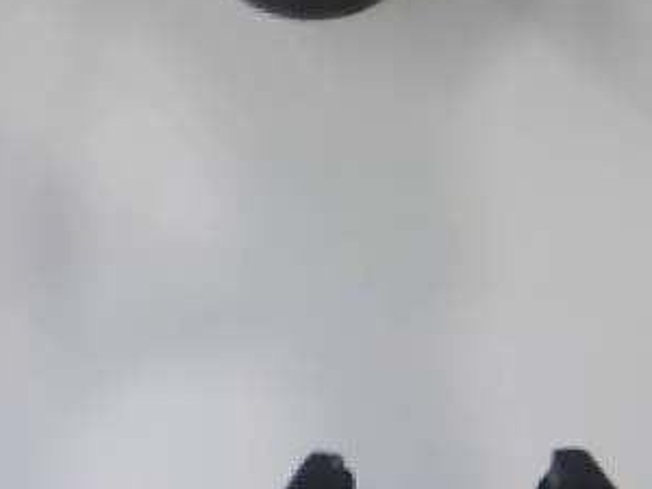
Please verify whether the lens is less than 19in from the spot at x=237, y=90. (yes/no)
Yes.
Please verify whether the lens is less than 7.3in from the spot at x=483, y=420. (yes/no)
No.
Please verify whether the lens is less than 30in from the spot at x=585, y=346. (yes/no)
Yes.
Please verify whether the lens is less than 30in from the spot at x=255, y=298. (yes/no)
Yes.
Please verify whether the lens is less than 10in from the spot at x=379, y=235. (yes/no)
No.
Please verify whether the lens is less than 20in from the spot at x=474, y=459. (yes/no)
Yes.
